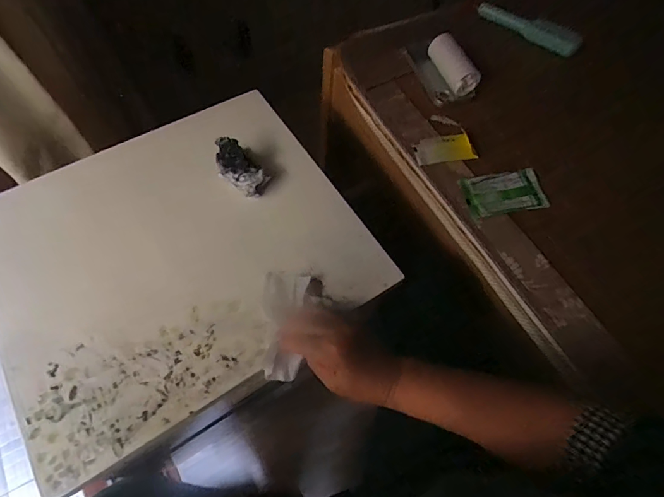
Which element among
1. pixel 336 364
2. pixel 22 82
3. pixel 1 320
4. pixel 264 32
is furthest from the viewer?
pixel 264 32

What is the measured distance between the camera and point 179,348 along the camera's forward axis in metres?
0.447

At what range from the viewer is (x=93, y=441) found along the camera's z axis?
403 mm

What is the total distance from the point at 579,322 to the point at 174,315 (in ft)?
1.563

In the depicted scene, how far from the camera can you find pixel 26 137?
0.544 metres

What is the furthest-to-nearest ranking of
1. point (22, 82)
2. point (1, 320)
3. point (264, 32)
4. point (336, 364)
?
1. point (264, 32)
2. point (22, 82)
3. point (1, 320)
4. point (336, 364)

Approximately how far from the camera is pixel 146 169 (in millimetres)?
574

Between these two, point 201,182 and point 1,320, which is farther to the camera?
point 201,182

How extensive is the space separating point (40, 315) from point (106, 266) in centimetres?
8.7

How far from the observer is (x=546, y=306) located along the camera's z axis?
0.484 meters

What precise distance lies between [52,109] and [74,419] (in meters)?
0.406

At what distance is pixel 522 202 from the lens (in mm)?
538

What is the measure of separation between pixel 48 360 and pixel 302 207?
0.344m

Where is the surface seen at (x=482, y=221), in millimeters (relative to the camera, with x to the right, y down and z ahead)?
(205, -38, 539)

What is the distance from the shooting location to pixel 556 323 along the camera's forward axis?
1.560ft

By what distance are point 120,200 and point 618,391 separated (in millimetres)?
666

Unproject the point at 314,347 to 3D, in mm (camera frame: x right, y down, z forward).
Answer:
(-18, 104, 414)

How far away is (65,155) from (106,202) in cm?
12.1

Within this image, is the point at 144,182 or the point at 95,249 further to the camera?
the point at 144,182

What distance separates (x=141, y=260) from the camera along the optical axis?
51.1 centimetres

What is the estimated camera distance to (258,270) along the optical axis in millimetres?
500

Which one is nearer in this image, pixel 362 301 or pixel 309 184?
pixel 362 301

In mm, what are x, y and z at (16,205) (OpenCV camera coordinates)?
(-414, -57, 519)
